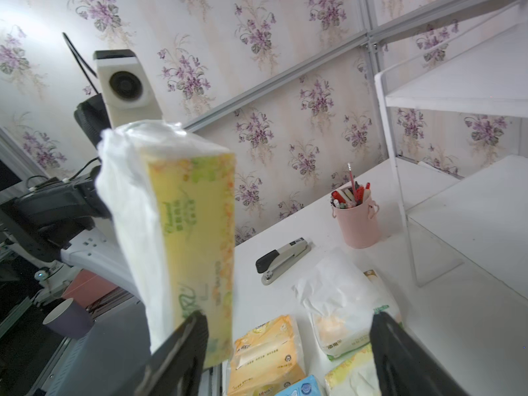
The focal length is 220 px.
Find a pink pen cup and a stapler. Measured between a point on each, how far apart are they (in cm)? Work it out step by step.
Pink pen cup: pixel (356, 219), depth ~ 50.7 cm
Stapler: pixel (277, 261), depth ~ 57.5 cm
Offset across the image ~ 21.3 cm
Depth offset = 57.5 - 50.7 = 6.8 cm
Total distance = sqrt(offset across the image**2 + depth offset**2) = sqrt(21.3**2 + 6.8**2) = 22.4 cm
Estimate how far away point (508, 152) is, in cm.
50.0
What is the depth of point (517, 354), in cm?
29.6
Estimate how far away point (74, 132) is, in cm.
61.2
